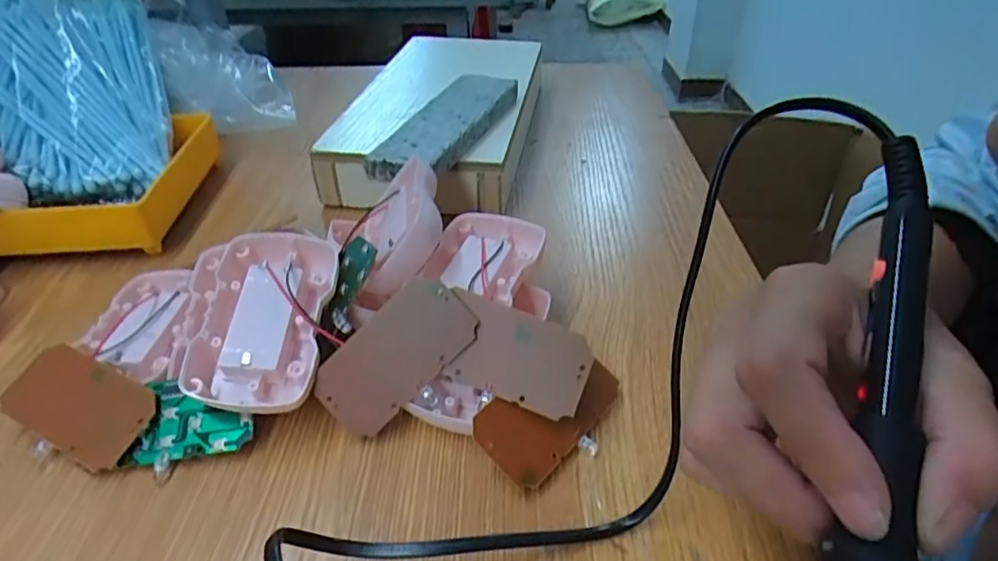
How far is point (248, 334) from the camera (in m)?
0.27
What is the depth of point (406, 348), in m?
0.26
